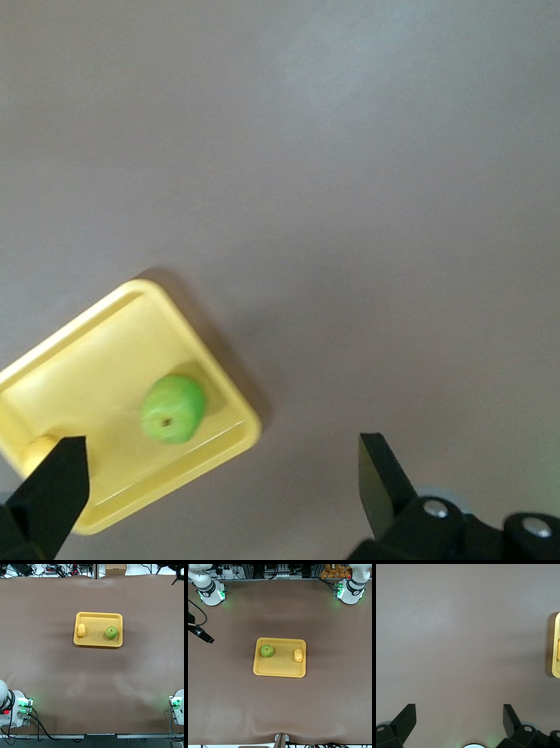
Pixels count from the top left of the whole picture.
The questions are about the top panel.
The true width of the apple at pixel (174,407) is 2.8 inches.
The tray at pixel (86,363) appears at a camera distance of 24.2 inches.
